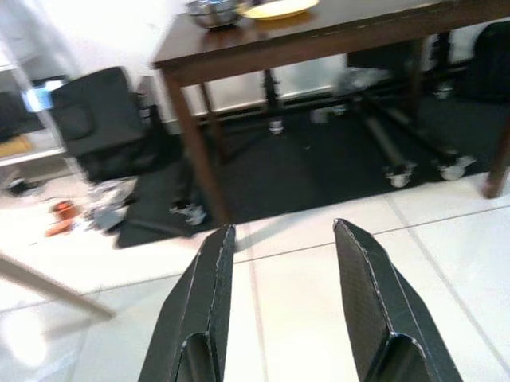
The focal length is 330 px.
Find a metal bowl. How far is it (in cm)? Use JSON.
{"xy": [213, 12], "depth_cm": 78.8}
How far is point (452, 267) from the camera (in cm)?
86.9
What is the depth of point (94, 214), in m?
1.26
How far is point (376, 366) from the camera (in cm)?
7.1
